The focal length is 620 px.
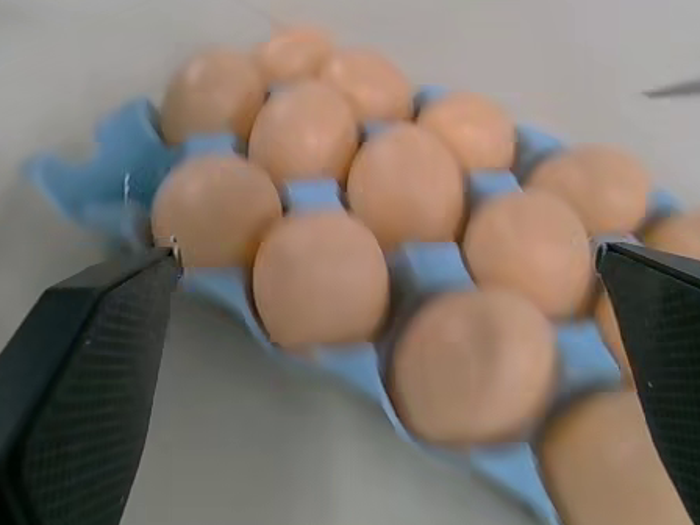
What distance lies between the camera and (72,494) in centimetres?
6.6

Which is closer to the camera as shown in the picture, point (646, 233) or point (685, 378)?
point (685, 378)

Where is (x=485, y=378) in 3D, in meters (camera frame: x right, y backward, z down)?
(0.035, -0.161, 0.030)

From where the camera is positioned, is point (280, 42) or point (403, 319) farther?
point (280, 42)

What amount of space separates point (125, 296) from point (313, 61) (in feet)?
0.638

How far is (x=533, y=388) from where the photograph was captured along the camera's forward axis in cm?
16.6

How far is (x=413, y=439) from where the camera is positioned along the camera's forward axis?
17.4 centimetres

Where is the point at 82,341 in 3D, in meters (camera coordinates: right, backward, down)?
(-0.029, -0.068, 0.008)

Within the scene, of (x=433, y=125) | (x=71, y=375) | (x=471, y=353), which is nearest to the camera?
(x=71, y=375)

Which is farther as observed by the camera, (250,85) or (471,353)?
(250,85)

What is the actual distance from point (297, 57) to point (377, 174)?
7.9 centimetres

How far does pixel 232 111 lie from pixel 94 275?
16.0 cm

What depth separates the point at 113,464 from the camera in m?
0.076

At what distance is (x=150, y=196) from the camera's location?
225 millimetres

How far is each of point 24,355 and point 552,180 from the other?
191 mm

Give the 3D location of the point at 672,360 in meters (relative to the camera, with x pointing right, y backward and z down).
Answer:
(0.042, -0.081, 0.013)

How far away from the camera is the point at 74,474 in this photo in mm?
66

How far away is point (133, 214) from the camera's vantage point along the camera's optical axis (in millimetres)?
211

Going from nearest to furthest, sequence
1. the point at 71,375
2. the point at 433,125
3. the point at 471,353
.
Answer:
the point at 71,375 < the point at 471,353 < the point at 433,125

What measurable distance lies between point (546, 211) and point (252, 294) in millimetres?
96

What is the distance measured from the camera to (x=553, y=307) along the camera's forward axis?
0.615 ft

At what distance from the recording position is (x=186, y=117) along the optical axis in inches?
9.00

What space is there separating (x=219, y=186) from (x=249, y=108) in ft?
0.172
